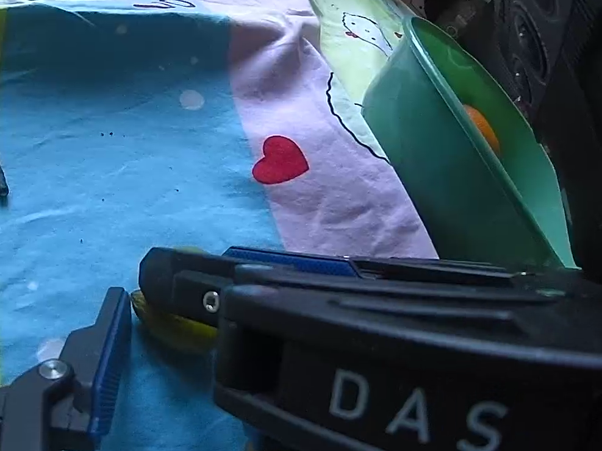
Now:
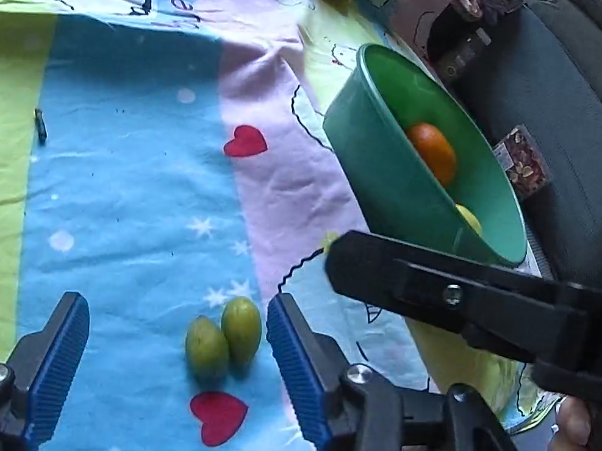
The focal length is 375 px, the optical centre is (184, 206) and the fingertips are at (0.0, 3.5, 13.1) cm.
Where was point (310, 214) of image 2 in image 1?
[371, 251]
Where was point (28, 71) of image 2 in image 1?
out of view
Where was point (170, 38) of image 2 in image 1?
[161, 23]
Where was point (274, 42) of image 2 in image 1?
[291, 18]
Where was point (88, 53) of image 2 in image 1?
[52, 58]
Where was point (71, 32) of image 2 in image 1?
[26, 31]
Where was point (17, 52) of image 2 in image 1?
out of view
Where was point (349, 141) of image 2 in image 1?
[401, 145]
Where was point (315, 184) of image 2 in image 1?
[373, 210]
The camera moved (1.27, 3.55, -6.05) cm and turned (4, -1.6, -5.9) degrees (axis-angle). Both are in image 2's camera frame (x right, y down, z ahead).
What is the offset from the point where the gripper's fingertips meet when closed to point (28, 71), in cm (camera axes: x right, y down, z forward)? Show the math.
Match in image 1: out of view, so can't triangulate
Estimated depth ~ 20.9 cm
Right of the camera ~ -9.8 cm
Down from the camera ~ -8.4 cm
From the fingertips = (right, down, depth) - fingertips = (-9.8, -8.4, 20.9) - (0.0, 3.5, 13.1) = (-9.8, -11.9, 7.8) cm
Between the fingers? no
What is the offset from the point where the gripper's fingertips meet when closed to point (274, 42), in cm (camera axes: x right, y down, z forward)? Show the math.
Match in image 1: (291, 18)
Lens distortion: too large to triangulate
Estimated depth ~ 27.6 cm
Right of the camera ~ 7.3 cm
Down from the camera ~ -13.2 cm
From the fingertips = (right, down, depth) - fingertips = (7.3, -13.2, 27.6) - (0.0, 3.5, 13.1) = (7.3, -16.7, 14.5) cm
Between the fingers? no
